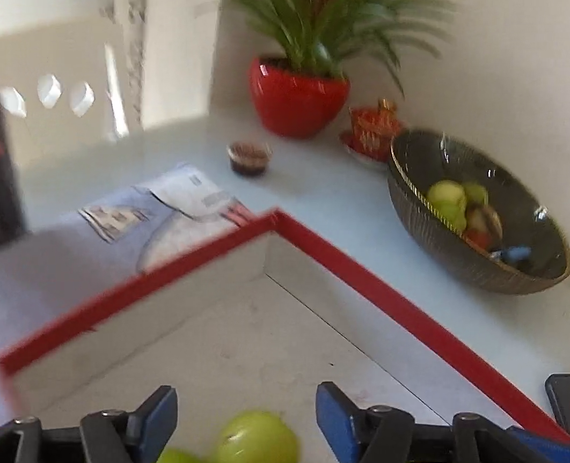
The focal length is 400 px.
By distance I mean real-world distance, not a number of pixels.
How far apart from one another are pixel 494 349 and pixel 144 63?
81.7 centimetres

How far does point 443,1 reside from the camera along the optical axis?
51.0cm

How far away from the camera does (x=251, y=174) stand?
50.6 centimetres

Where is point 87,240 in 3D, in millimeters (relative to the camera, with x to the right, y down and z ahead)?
(-166, 4, 309)

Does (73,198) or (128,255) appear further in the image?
(73,198)

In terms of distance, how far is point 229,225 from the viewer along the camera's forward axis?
0.355 meters

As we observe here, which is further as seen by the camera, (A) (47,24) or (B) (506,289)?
(A) (47,24)

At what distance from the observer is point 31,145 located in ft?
1.783

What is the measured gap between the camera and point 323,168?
56.7 cm

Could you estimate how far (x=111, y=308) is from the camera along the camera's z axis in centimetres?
21.0

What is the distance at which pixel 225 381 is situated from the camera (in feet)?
0.803

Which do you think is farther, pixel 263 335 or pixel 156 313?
pixel 263 335

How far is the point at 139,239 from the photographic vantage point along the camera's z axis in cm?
32.5

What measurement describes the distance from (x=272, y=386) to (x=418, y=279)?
0.228 meters

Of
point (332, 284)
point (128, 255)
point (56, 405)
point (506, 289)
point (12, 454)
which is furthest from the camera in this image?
point (506, 289)

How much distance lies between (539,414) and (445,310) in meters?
0.189

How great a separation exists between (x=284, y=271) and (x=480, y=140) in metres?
0.433

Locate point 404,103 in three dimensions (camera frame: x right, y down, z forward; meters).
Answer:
(0.200, -0.219, 0.627)

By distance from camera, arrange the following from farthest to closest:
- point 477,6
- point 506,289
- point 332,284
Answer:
point 477,6
point 506,289
point 332,284

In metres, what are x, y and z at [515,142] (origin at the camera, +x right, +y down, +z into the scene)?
(0.345, -0.144, 0.520)

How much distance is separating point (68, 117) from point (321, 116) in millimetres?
413

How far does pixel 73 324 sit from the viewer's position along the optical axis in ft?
0.622

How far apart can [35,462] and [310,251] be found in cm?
24.0
